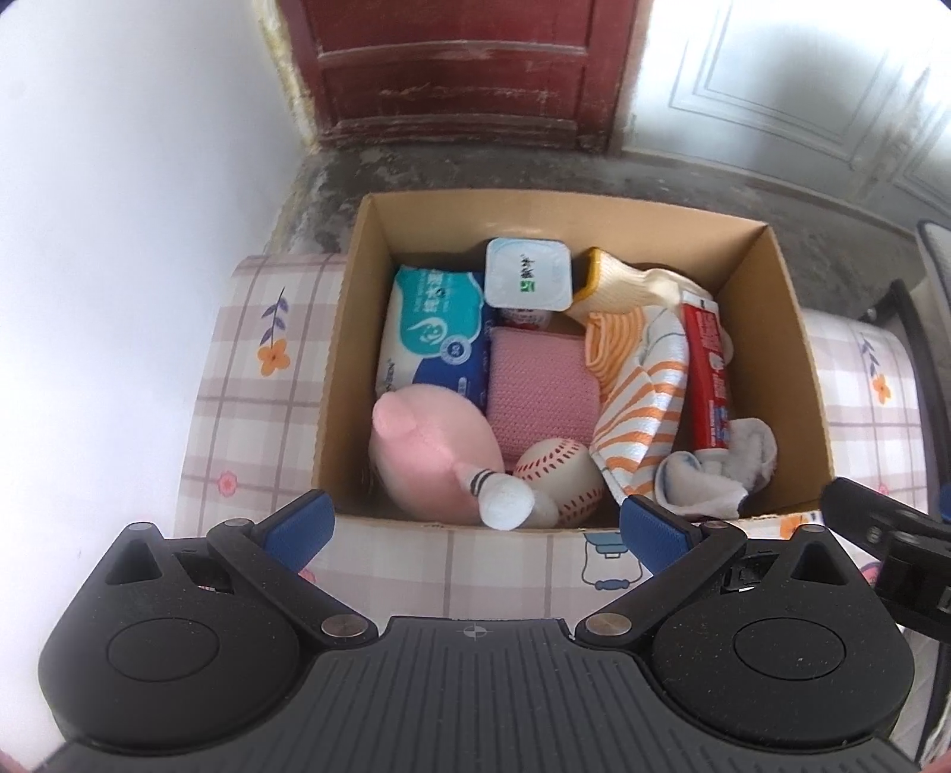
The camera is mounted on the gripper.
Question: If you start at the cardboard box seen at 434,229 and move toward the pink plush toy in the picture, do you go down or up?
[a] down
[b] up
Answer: [a]

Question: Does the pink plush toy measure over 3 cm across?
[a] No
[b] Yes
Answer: [b]

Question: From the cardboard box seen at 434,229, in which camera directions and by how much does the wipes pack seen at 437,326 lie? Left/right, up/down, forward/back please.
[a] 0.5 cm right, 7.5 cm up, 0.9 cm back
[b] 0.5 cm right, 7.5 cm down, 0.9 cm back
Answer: [b]

